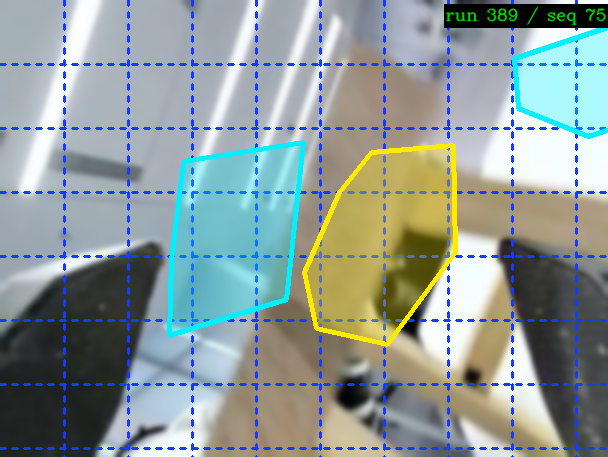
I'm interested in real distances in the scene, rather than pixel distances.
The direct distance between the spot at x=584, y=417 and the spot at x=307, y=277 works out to 2in.
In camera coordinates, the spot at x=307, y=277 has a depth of 4in.
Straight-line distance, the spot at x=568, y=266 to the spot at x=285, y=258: 2in.
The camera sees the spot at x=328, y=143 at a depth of 4in.
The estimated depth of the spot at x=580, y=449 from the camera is 3in.
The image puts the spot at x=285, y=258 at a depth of 4in.
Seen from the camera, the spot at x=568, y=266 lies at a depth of 3in.
